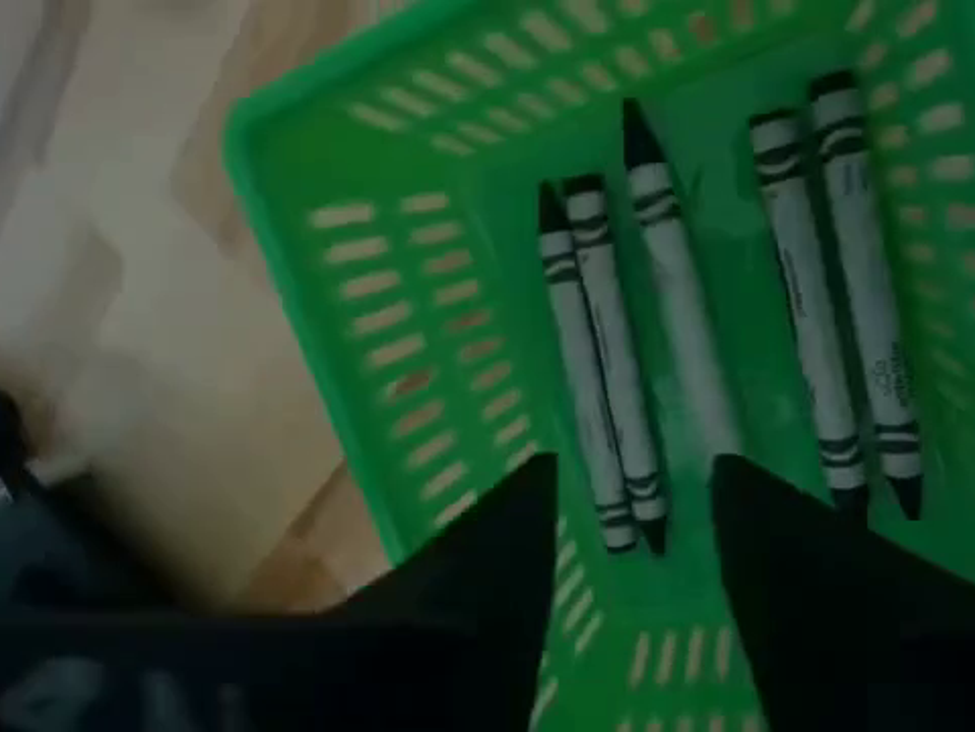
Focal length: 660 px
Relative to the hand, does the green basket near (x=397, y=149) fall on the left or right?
Left

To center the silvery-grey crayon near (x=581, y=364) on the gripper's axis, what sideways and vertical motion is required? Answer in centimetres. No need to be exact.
1 cm to the left, then 0 cm up

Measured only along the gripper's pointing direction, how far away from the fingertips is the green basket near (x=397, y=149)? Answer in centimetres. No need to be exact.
About 4 cm

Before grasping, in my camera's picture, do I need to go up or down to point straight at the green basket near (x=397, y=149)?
Up

